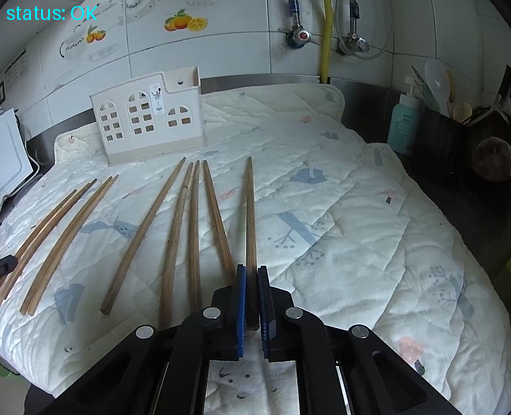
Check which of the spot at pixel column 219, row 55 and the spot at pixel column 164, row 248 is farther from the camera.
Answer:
The spot at pixel column 219, row 55
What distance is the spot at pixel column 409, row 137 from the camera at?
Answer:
Around 12.7 in
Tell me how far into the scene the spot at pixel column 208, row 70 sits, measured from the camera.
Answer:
Around 16.2 in
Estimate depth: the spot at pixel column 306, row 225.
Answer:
Around 7.2 in
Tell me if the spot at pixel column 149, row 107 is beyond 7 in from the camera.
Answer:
Yes
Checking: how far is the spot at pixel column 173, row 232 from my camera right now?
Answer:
Around 7.0 in
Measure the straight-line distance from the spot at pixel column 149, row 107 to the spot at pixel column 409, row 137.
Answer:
Around 18.4 in
